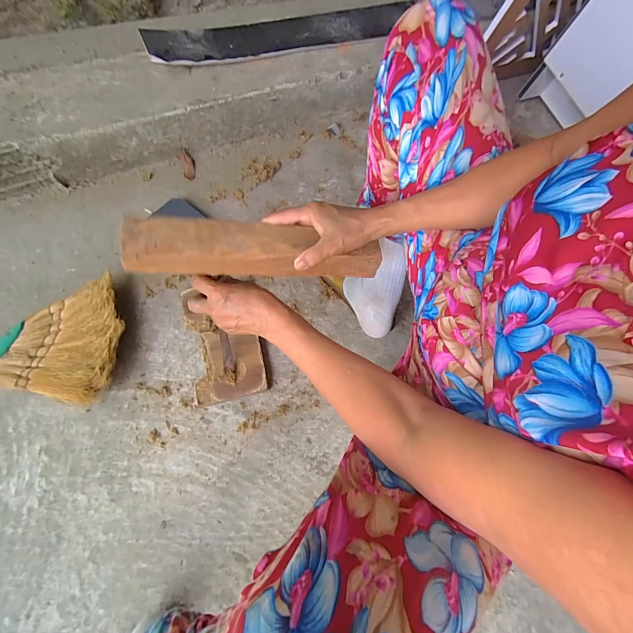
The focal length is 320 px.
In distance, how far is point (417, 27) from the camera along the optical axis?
36.2cm

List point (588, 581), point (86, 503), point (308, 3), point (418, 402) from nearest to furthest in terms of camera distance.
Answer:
point (588, 581) < point (418, 402) < point (86, 503) < point (308, 3)

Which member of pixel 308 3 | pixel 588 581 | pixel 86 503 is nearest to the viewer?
pixel 588 581

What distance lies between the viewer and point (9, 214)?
0.578 meters

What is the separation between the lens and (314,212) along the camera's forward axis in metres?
0.383

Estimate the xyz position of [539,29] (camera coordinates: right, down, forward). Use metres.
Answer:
(0.518, -0.666, 0.736)

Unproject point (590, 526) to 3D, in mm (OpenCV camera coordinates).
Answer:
(128, 98, 148)

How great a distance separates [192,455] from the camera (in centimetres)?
52.2

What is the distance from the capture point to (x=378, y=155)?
0.432 m

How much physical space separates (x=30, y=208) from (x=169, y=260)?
45.3cm

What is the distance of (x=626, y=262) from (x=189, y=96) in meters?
0.693

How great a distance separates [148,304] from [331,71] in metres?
0.599

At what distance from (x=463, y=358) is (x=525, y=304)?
0.093 metres

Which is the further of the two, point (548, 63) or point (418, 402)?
point (548, 63)

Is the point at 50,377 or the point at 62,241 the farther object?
the point at 62,241

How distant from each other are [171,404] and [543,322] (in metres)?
0.537

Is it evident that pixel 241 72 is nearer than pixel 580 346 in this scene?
No

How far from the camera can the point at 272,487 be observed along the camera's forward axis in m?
0.527

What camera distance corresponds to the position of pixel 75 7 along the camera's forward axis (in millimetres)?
727

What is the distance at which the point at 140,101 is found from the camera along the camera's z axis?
564mm

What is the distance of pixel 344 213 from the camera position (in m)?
0.376

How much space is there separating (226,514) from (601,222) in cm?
58.0

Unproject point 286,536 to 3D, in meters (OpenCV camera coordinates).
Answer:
(-0.048, 0.352, 0.506)
